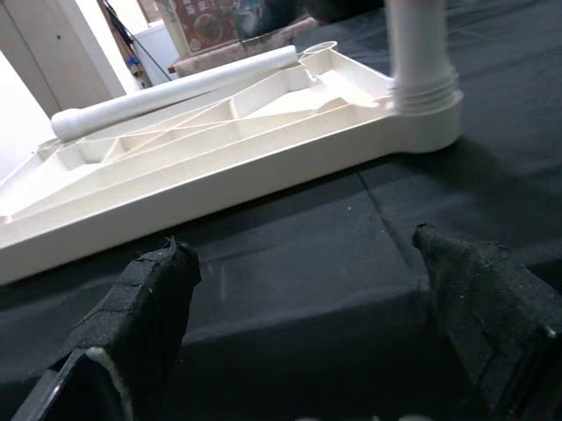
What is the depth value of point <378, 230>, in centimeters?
18.9

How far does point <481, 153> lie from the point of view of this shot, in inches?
8.6

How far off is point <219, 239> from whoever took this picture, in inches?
8.8

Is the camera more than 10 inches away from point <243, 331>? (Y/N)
N

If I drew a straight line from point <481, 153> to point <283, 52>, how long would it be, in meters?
0.300

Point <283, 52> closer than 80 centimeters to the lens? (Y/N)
Y

